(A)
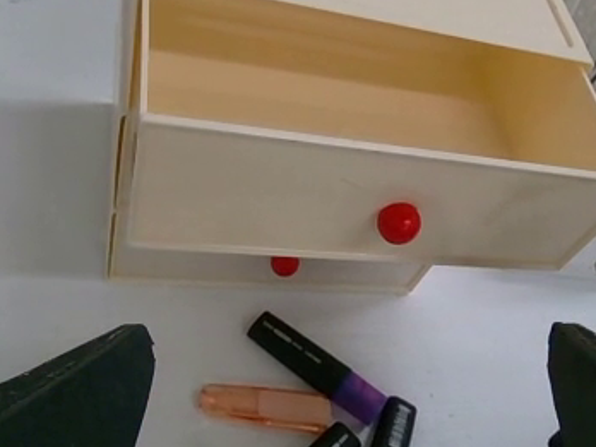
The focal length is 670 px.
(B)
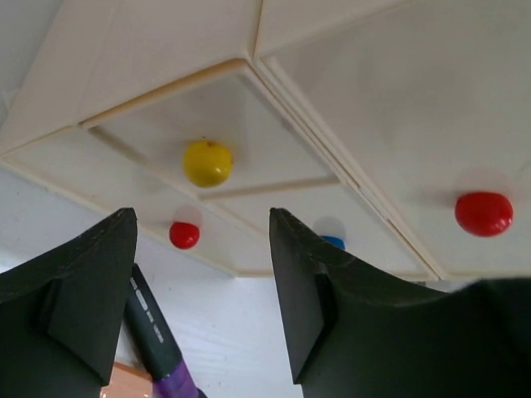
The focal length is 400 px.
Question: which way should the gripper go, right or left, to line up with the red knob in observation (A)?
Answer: Right.

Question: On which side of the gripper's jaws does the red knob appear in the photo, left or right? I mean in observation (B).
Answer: Right.

